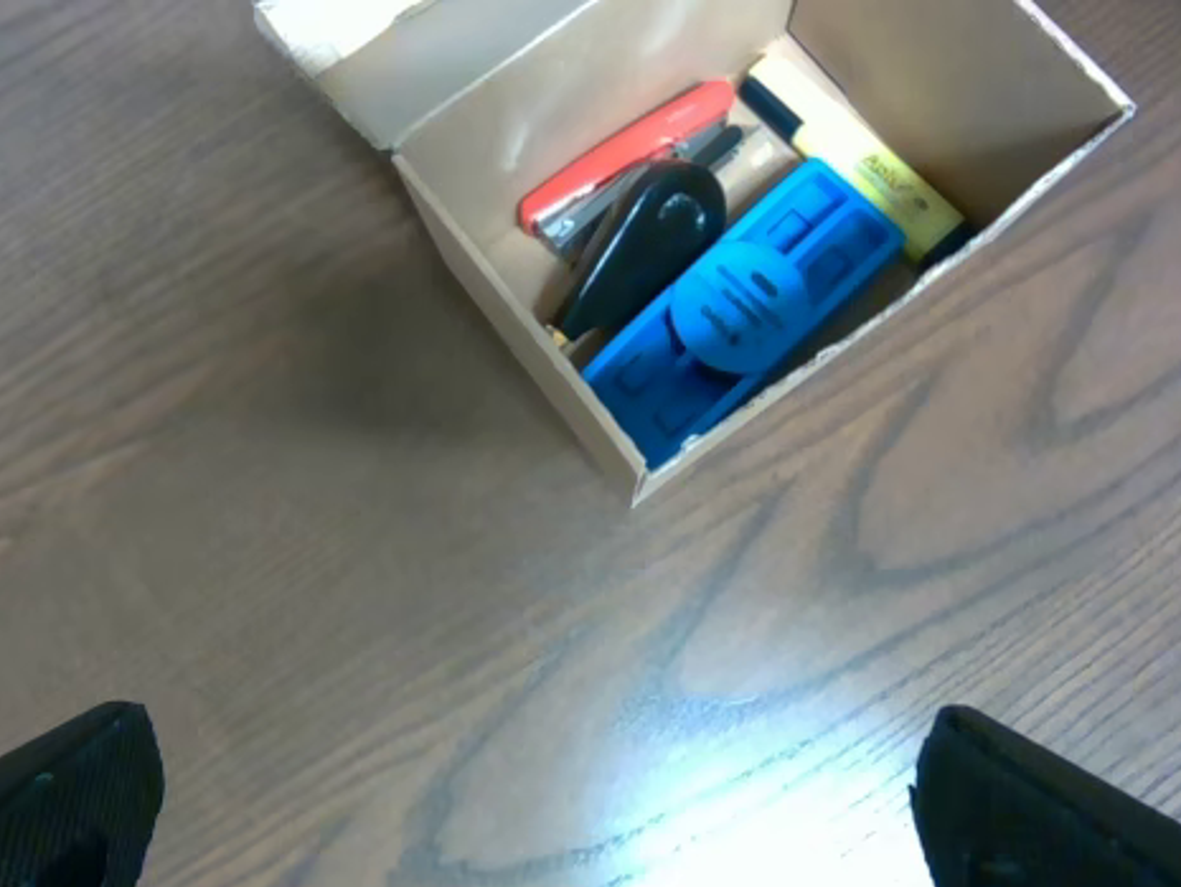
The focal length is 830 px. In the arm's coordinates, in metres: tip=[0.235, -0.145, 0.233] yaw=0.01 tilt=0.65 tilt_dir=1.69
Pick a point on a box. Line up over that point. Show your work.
Box: at (481, 87)
Going straight down, the gripper lands at: (574, 655)
Gap right in the image ~ -0.027 m
Gap up in the image ~ 0.183 m
Image right, in the arm's axes = (cos(yaw), sin(yaw)) = (cos(0.01), sin(0.01)) = (1.000, 0.010)
Image up, in the arm's axes = (-sin(yaw), cos(yaw)) = (-0.010, 1.000)
Move = gap right * image right + gap up * image up = -0.027 * (1.000, 0.010) + 0.183 * (-0.010, 1.000) = (-0.029, 0.183) m
Target = tip + move = (0.235, -0.145) + (-0.029, 0.183) = (0.206, 0.038) m
Distance to move = sqrt((-0.029)**2 + 0.183**2) = 0.185 m
Lined up before the move (within 0.02 m)? 0.185 >= 0.02, so no
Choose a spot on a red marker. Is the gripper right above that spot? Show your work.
Red marker: at (702, 105)
Going straight down, the gripper lands at: (574, 655)
Gap right in the image ~ 0.055 m
Gap up in the image ~ 0.225 m
Image right, in the arm's axes = (cos(yaw), sin(yaw)) = (cos(0.01), sin(0.01)) = (1.000, 0.010)
Image up, in the arm's axes = (-sin(yaw), cos(yaw)) = (-0.010, 1.000)
Move = gap right * image right + gap up * image up = 0.055 * (1.000, 0.010) + 0.225 * (-0.010, 1.000) = (0.053, 0.226) m
Target = tip + move = (0.235, -0.145) + (0.053, 0.226) = (0.288, 0.081) m
Distance to move = sqrt(0.053**2 + 0.226**2) = 0.232 m
Lined up (within 0.02 m)? 0.232 >= 0.02, so no
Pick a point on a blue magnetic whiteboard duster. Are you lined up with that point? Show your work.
Blue magnetic whiteboard duster: at (707, 344)
Going straight down, the gripper lands at: (574, 655)
Gap right in the image ~ 0.052 m
Gap up in the image ~ 0.118 m
Image right, in the arm's axes = (cos(yaw), sin(yaw)) = (cos(0.01), sin(0.01)) = (1.000, 0.010)
Image up, in the arm's axes = (-sin(yaw), cos(yaw)) = (-0.010, 1.000)
Move = gap right * image right + gap up * image up = 0.052 * (1.000, 0.010) + 0.118 * (-0.010, 1.000) = (0.051, 0.119) m
Target = tip + move = (0.235, -0.145) + (0.051, 0.119) = (0.286, -0.026) m
Distance to move = sqrt(0.051**2 + 0.119**2) = 0.129 m
Lined up (within 0.02 m)? 0.129 >= 0.02, so no
